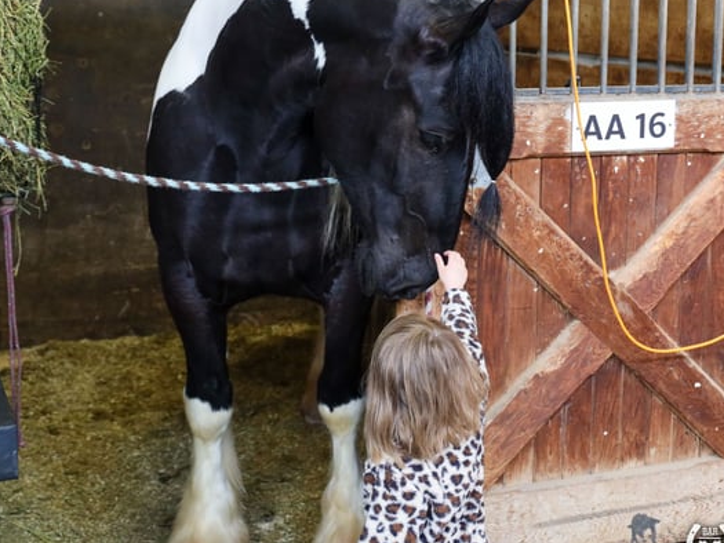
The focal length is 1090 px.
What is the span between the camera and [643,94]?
2.75m

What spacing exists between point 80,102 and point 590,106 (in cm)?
245

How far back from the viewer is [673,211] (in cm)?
284

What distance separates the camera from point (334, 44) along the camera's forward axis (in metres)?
2.26

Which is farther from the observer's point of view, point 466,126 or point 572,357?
point 572,357

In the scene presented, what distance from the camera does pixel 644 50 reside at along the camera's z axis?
366 cm

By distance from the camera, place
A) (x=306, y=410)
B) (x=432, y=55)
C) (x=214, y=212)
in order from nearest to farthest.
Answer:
(x=432, y=55) → (x=214, y=212) → (x=306, y=410)

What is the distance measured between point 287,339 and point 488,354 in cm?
211

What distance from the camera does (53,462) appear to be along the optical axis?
350cm

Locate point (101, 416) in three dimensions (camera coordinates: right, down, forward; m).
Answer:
(-0.91, 0.51, 3.88)

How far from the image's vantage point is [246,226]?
264 centimetres

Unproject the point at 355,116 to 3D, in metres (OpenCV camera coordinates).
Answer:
(-0.01, -0.32, 2.21)

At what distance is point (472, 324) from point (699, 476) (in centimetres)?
126

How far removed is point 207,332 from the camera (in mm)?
2759

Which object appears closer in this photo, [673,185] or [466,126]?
[466,126]

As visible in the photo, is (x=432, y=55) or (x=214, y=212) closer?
(x=432, y=55)

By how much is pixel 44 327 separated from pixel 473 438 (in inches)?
121

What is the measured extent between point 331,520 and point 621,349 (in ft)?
2.86

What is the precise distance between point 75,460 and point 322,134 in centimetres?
171

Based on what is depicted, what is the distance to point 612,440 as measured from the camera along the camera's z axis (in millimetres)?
2925

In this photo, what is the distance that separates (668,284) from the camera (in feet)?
9.32

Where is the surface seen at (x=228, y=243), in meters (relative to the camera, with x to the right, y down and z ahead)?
(-0.32, -0.07, 2.65)

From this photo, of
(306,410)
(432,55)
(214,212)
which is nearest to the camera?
(432,55)
